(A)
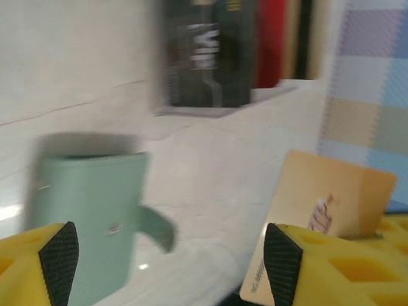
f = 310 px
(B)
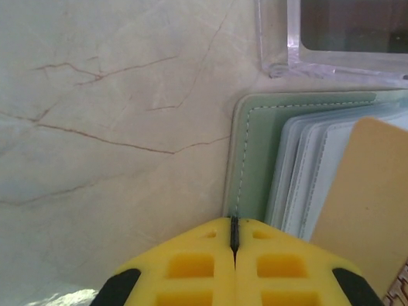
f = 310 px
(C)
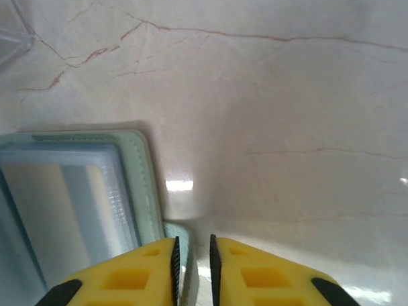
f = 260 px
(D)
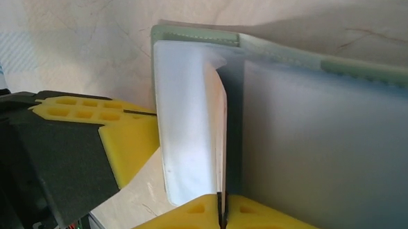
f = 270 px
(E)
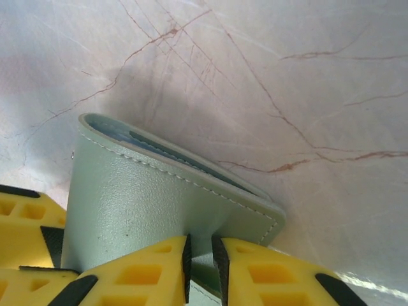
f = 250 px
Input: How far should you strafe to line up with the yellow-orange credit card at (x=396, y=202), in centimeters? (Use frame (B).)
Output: My estimate is 3.5 centimeters right.
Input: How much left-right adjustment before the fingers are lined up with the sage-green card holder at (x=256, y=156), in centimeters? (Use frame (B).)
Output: Close to 0.6 centimeters right.
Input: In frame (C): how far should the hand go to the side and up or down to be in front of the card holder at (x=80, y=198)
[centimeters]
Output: Move the gripper 4.9 centimeters left and 0.5 centimeters up.
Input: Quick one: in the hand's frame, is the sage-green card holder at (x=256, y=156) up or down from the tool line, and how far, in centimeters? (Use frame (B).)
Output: Looks like 2.5 centimeters up.
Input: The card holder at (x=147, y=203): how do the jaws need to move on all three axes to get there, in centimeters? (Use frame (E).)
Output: It's 2.0 centimeters left, 2.0 centimeters up and 0.1 centimeters forward.
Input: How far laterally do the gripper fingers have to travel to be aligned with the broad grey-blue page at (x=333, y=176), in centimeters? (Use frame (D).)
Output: About 3.5 centimeters right.
